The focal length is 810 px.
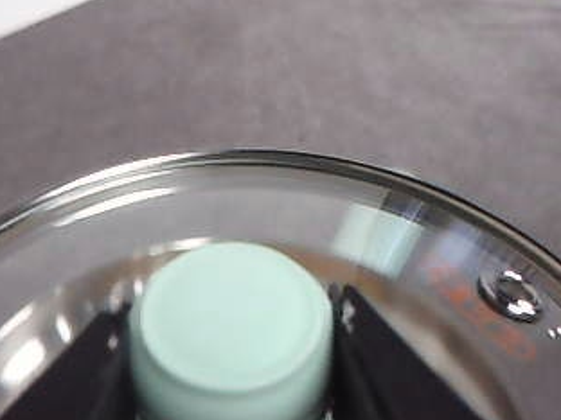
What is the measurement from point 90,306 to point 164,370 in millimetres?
71

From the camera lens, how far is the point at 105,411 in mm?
93

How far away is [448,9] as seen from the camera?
0.750 metres

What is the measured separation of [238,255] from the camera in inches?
4.73

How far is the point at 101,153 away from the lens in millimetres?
555

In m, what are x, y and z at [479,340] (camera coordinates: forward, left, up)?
(0.176, -0.041, -0.027)

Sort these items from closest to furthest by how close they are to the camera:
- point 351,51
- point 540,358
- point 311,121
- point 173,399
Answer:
point 173,399 < point 540,358 < point 311,121 < point 351,51

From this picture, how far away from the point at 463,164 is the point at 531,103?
10.5 cm

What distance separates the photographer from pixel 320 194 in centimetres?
19.1

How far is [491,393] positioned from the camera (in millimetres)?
184

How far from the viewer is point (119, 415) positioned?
0.328ft

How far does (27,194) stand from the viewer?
51.6cm

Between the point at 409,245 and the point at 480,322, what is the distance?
0.022 meters

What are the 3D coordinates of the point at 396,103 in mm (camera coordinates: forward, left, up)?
(622, -88, 82)

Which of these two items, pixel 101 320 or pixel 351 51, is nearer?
pixel 101 320

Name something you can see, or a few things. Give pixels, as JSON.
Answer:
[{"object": "clear glass lid", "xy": [24, 359]}]

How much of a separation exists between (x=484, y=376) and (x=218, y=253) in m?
0.084

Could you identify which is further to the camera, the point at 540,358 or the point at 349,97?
the point at 349,97
